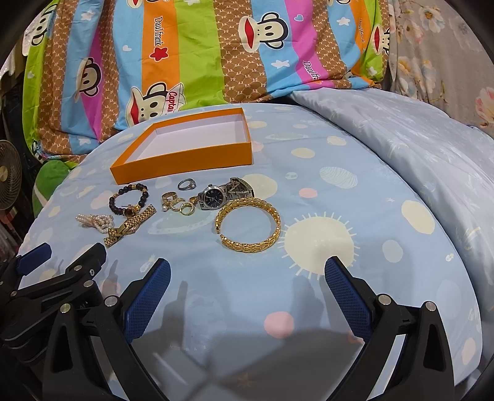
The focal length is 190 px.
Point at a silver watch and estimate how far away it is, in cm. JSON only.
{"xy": [213, 198], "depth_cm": 18.8}
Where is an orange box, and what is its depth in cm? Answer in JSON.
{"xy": [210, 139], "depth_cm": 32.0}
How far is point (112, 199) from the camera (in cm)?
21.2
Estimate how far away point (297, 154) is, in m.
0.26
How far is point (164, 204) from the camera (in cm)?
19.5
